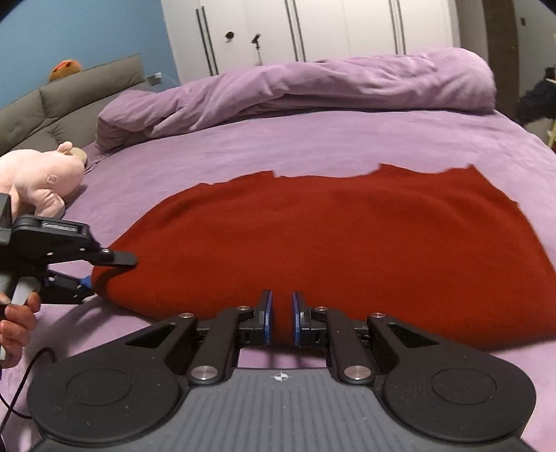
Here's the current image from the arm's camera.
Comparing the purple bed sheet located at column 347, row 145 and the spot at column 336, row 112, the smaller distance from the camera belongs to the purple bed sheet located at column 347, row 145.
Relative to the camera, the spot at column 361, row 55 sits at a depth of 156 cm.
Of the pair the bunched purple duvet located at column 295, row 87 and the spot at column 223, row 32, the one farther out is the spot at column 223, row 32.
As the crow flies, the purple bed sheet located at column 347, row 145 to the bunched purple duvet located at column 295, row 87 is 38 cm.
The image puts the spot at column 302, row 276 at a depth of 19 cm.
